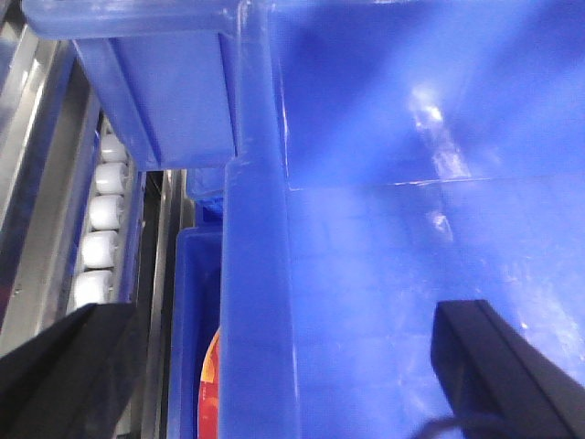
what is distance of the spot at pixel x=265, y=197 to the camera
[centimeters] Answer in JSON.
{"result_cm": 17.0}
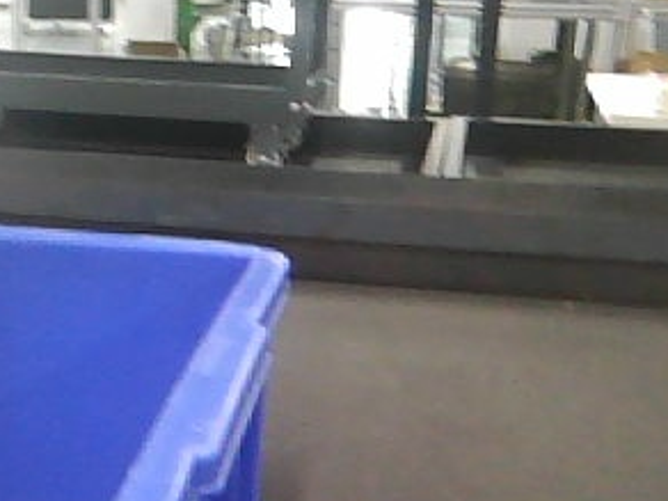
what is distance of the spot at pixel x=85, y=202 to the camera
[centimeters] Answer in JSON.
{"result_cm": 112.1}
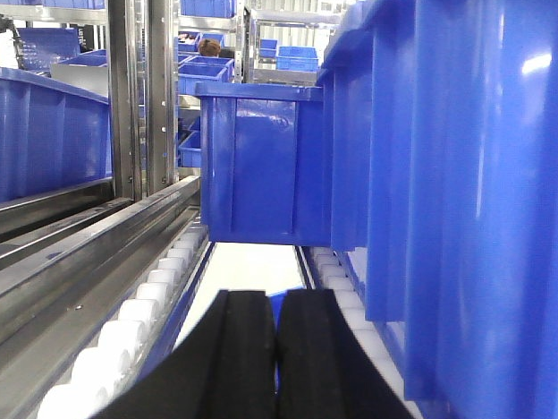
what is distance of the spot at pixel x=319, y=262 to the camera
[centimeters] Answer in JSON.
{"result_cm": 47.7}
